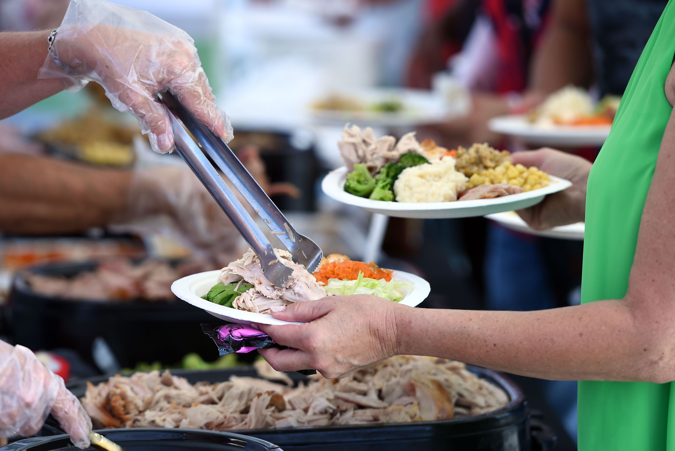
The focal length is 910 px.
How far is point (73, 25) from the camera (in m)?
0.967
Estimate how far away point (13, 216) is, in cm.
153.7
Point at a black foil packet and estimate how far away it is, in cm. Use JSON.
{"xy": [241, 340], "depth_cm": 87.6}
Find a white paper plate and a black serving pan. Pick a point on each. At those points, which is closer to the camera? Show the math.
White paper plate: at (241, 316), depth ≈ 86.8 cm
Black serving pan: at (106, 323), depth ≈ 139.7 cm
Compare the depths: 86.8 < 139.7
Closer to the camera: white paper plate
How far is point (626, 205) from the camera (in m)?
0.877
